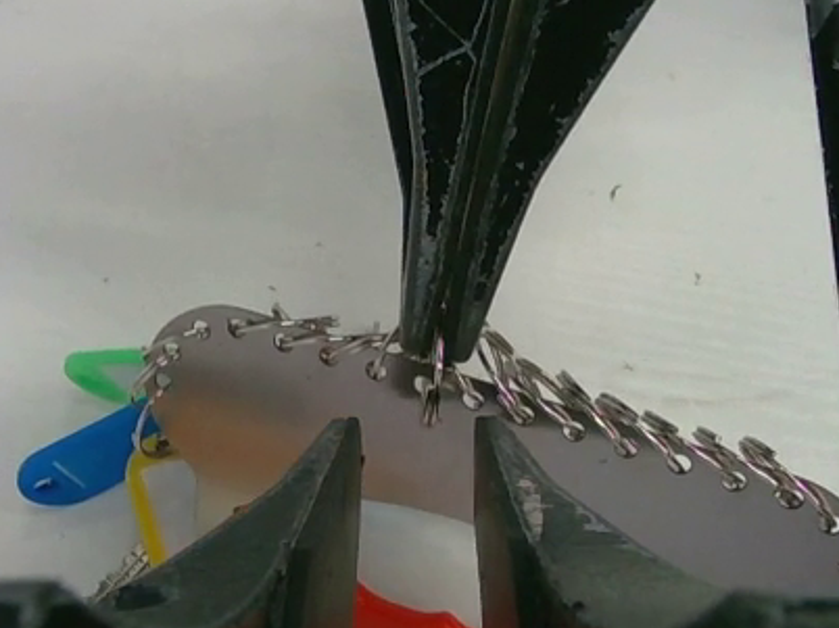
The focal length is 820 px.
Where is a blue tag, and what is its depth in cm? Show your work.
Position in the image: (84, 464)
Opposite edges: (74, 431), (105, 491)
Apparent size = sqrt((105 - 74)**2 + (491 - 431)**2) = 68 px
Real size ~ 1.7 cm
Distance = focal length * real size / apparent size = 820 * 1.7 / 68 = 20.5 cm
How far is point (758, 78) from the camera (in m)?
0.294
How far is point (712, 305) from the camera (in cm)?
24.8
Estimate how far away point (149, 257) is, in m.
0.247
